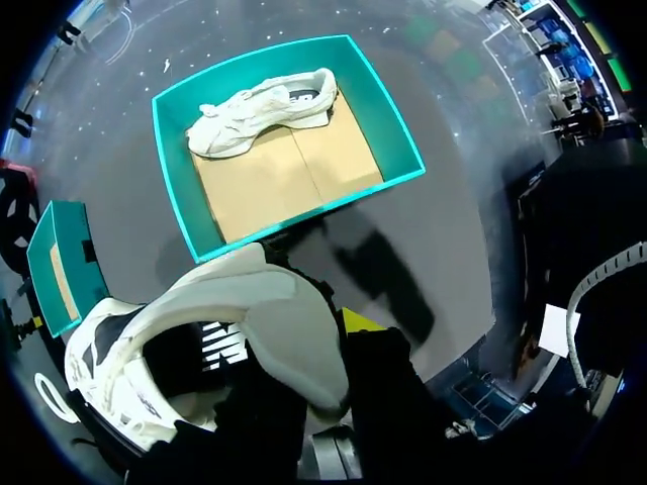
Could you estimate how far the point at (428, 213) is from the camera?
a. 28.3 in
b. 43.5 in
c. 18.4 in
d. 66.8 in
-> c. 18.4 in
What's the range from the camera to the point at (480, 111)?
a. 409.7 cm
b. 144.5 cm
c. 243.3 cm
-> b. 144.5 cm
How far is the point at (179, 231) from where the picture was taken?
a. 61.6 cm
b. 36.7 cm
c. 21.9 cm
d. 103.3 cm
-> b. 36.7 cm
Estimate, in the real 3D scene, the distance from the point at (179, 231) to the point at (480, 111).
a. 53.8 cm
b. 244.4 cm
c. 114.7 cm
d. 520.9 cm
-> b. 244.4 cm
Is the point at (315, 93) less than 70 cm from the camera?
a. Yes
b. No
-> a. Yes
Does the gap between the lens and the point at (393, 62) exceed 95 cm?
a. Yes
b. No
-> b. No
